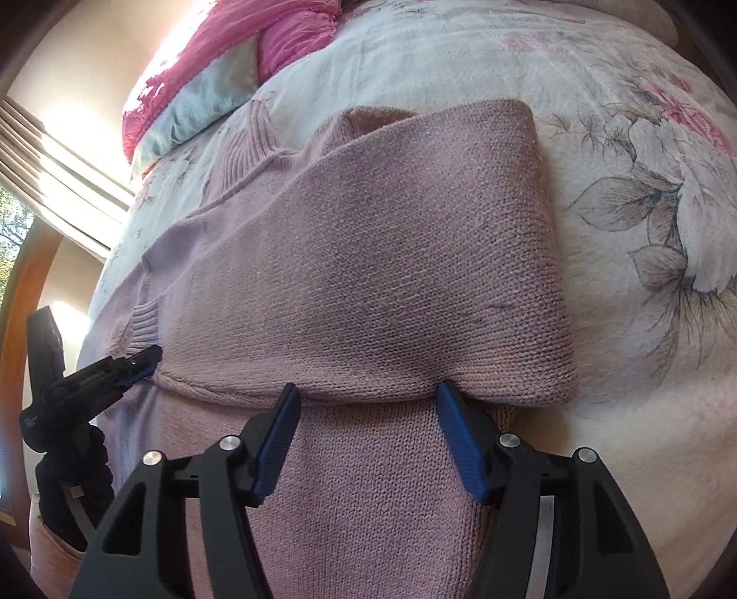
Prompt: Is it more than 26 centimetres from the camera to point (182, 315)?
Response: no

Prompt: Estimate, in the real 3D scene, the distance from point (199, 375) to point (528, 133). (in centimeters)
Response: 23.2 centimetres

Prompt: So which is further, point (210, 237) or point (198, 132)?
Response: point (198, 132)

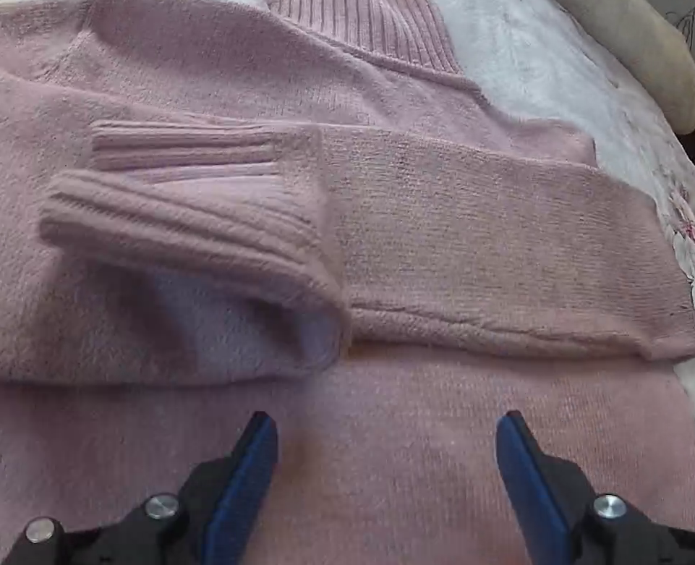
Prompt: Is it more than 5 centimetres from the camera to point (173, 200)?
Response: yes

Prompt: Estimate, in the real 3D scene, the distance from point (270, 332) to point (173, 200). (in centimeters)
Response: 5.1 centimetres

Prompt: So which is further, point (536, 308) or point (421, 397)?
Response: point (536, 308)

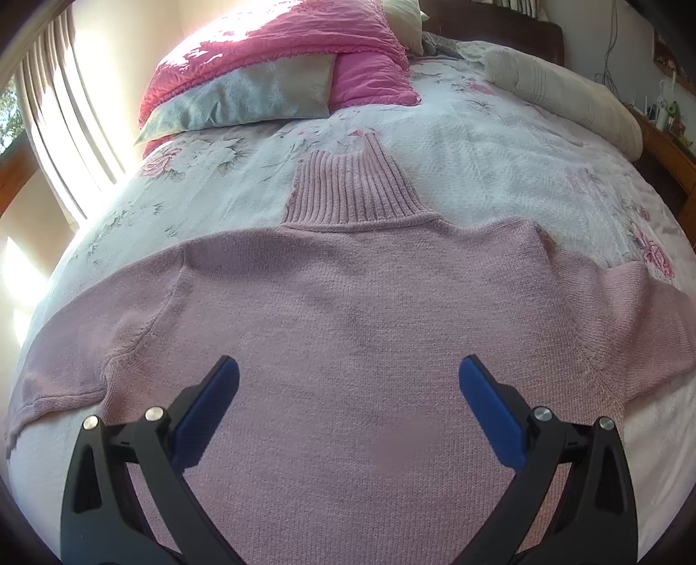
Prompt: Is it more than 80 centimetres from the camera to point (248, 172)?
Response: no

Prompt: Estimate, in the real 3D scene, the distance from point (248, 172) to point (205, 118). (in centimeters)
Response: 24.1 centimetres

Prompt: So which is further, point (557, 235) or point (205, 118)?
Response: point (205, 118)

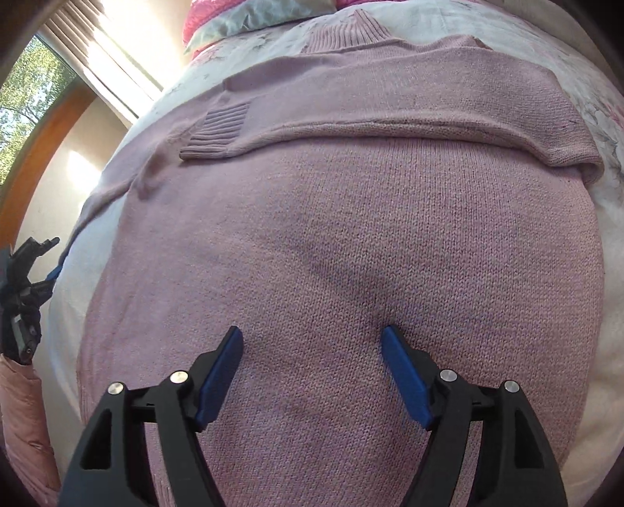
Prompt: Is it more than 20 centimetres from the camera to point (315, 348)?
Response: no

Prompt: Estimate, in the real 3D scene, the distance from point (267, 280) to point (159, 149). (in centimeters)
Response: 23.8 centimetres

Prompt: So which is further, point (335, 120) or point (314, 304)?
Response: point (335, 120)

